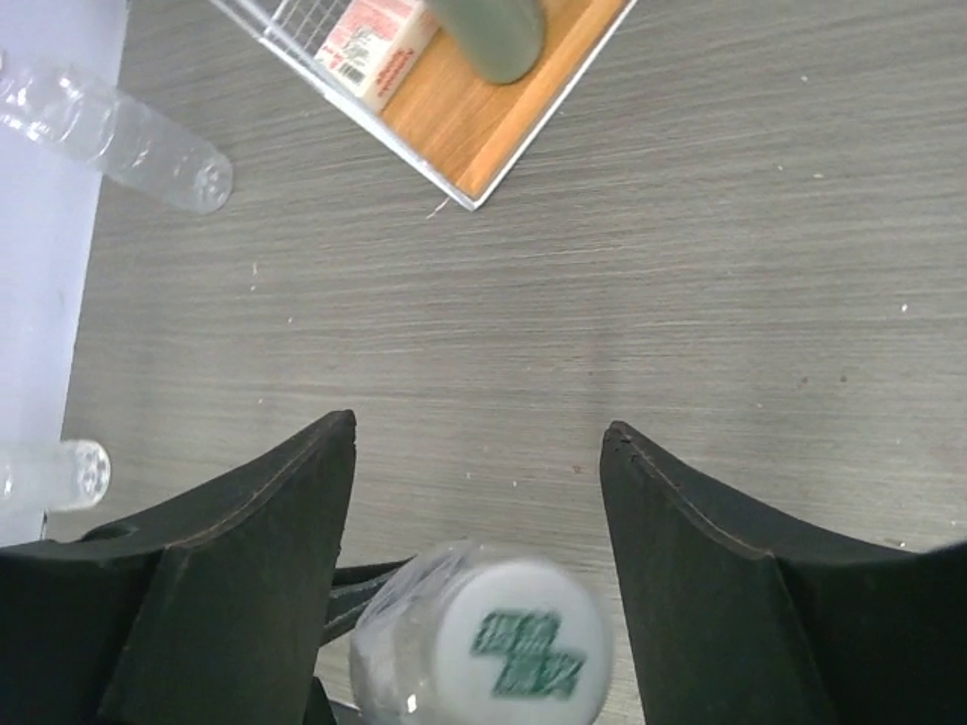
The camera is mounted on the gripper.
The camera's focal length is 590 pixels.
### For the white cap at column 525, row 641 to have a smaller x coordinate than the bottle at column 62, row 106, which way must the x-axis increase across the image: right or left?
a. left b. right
a. left

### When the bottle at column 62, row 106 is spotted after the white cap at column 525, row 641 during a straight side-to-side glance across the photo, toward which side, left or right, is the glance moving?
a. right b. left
b. left

